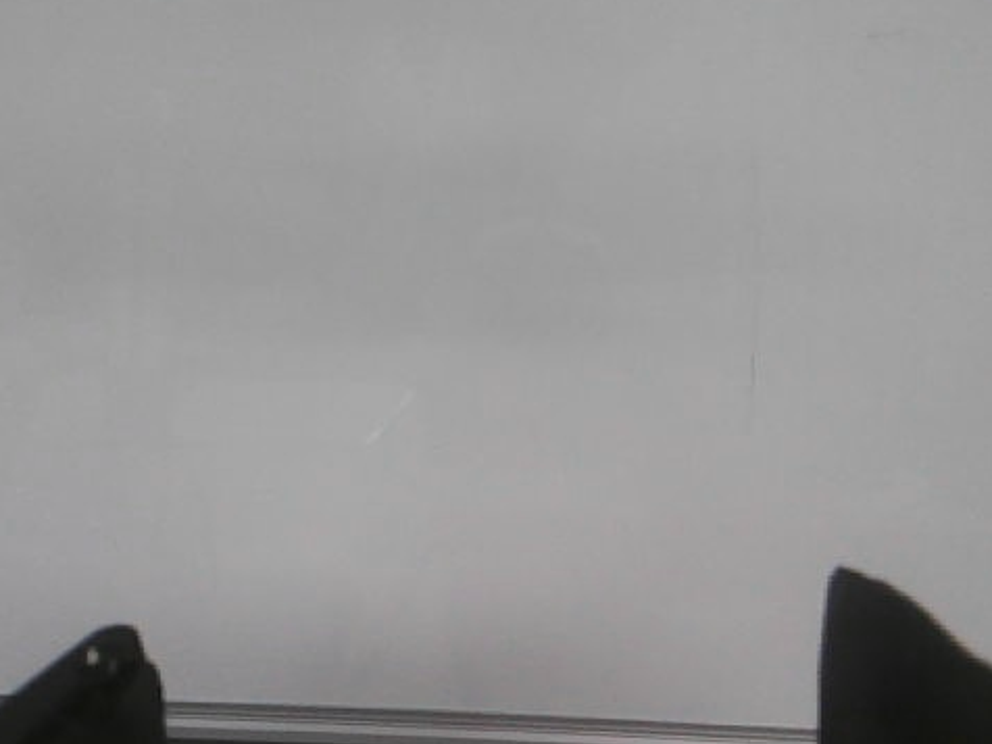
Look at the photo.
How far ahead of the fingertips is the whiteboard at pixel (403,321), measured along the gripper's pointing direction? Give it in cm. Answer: 19.7
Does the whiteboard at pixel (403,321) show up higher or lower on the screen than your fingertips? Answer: higher
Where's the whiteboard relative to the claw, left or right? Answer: left
